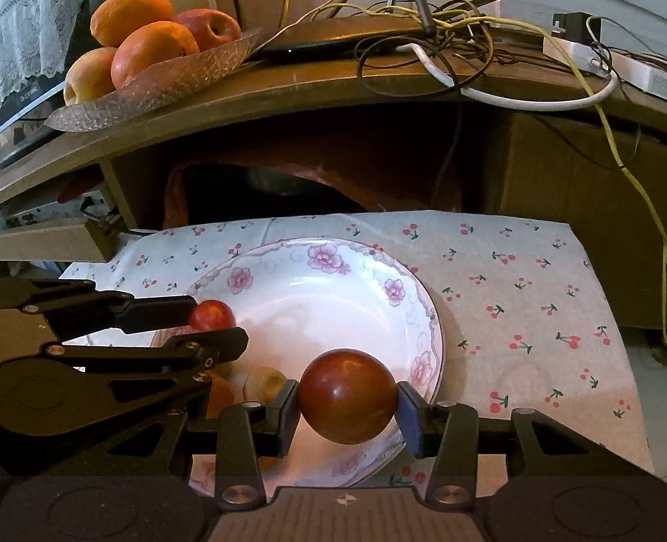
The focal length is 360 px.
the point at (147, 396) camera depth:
100 mm.
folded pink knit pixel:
Not in frame.
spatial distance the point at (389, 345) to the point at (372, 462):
81 mm.
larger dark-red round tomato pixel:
(347, 396)
